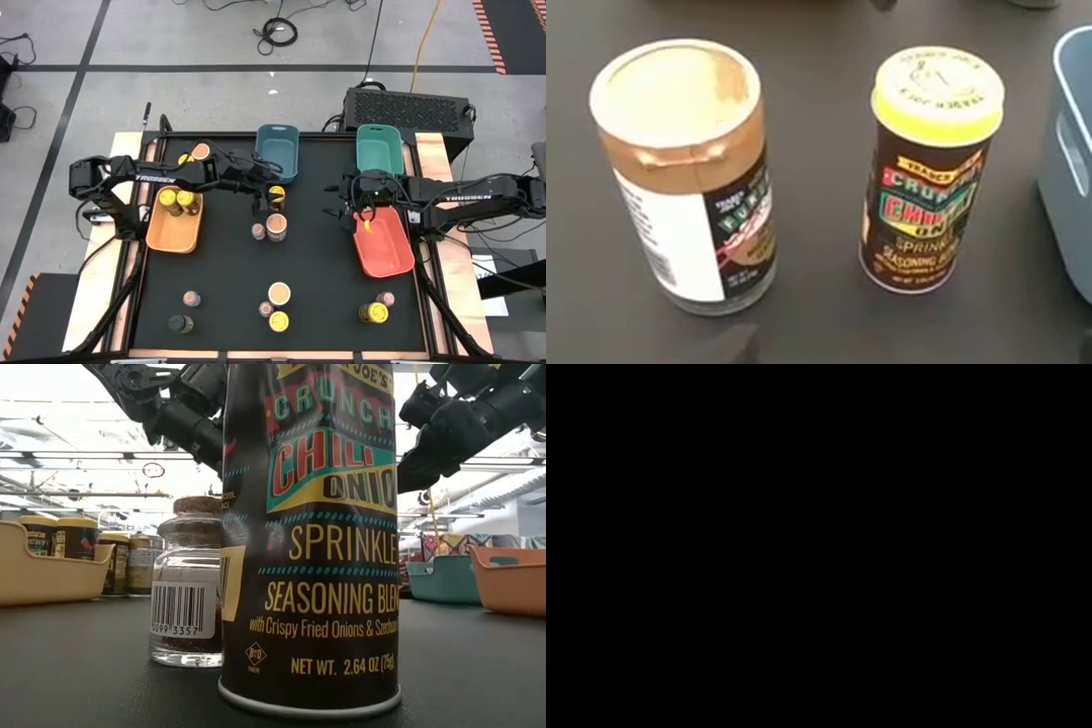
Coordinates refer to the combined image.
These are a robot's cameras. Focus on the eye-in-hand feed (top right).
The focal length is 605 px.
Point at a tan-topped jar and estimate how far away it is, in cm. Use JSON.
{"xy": [678, 173], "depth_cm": 20.1}
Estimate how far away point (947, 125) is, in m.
0.22
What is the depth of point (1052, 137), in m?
0.31
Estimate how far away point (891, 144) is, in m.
0.23
